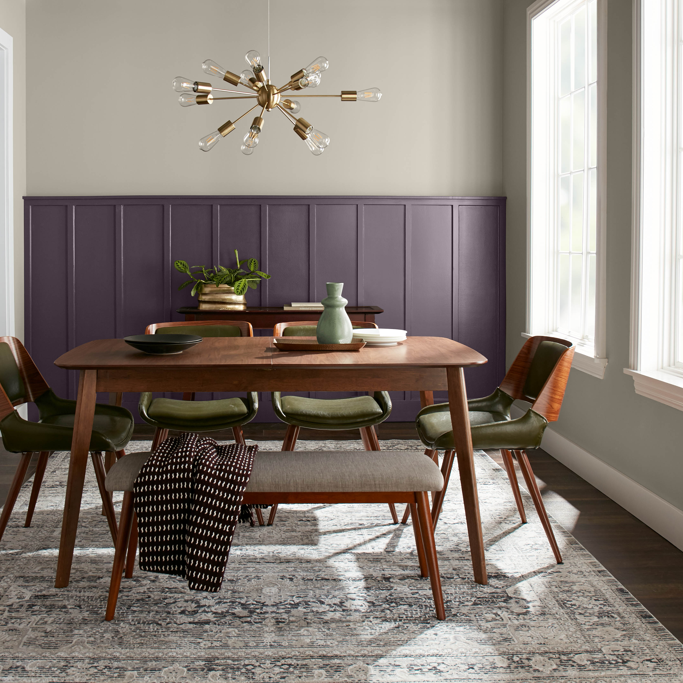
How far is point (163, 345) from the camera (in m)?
2.744
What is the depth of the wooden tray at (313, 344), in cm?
284.4
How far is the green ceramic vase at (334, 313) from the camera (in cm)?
291.2
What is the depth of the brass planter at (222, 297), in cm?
462.1
